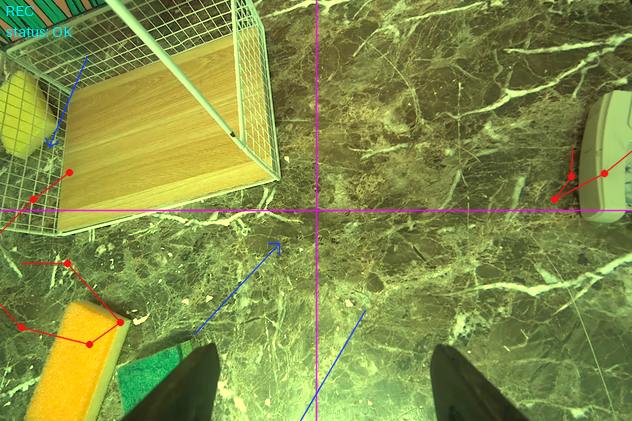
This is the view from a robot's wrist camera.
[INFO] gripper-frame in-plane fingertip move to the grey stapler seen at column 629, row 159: 241 millimetres right / 26 millimetres up
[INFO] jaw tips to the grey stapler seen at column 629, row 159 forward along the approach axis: 142 millimetres
